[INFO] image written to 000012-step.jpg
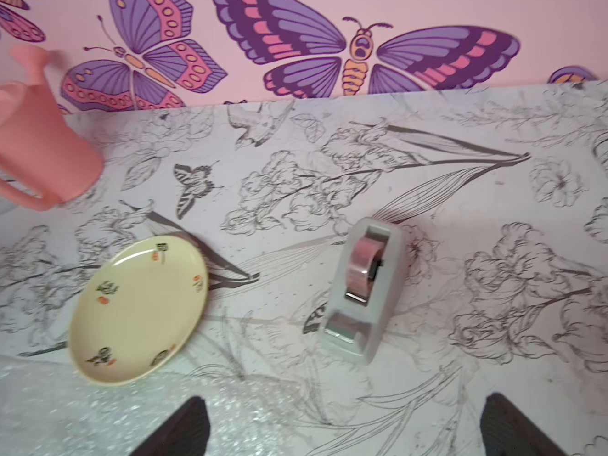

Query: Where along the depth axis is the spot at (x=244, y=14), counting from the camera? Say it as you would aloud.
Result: four hundred fourteen millimetres
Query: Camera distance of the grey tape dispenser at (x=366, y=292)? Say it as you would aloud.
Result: two hundred sixty-two millimetres
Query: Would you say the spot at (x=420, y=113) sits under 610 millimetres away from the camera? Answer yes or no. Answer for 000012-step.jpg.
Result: yes
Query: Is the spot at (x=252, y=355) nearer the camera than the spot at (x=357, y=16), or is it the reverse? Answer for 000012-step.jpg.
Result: the spot at (x=252, y=355)
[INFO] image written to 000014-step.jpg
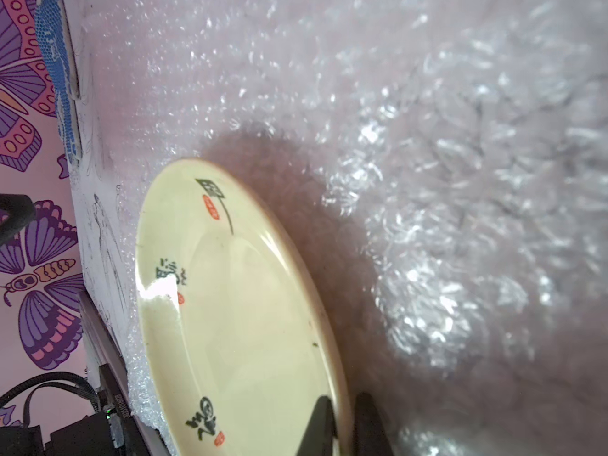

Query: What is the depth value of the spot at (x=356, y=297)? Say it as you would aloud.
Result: ninety-two millimetres
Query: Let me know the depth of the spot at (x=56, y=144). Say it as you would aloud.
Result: five hundred seventy-seven millimetres
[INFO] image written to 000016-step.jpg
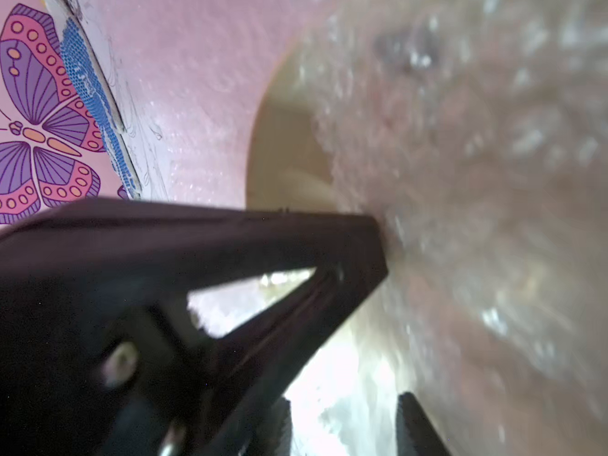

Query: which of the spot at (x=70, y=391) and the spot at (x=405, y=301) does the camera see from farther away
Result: the spot at (x=405, y=301)
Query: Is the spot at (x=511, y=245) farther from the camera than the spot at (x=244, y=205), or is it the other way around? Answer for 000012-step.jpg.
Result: the spot at (x=244, y=205)
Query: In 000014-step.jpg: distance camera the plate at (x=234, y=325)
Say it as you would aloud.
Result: one hundred forty-seven millimetres
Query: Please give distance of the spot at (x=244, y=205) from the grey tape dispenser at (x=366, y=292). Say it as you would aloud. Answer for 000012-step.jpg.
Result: two hundred eight millimetres
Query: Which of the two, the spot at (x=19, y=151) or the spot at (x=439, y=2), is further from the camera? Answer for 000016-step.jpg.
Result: the spot at (x=19, y=151)
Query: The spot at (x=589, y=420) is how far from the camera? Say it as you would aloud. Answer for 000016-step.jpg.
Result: fifty-six millimetres
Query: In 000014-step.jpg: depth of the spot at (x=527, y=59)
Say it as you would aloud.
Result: fifty-three millimetres
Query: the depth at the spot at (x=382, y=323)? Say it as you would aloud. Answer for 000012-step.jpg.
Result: two hundred sixty-eight millimetres
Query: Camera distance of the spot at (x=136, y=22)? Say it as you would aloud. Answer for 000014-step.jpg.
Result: two hundred twelve millimetres
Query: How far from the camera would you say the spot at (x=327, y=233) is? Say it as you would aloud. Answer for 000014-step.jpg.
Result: ninety-eight millimetres
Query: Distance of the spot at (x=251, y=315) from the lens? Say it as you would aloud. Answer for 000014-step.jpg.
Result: one hundred thirty-four millimetres
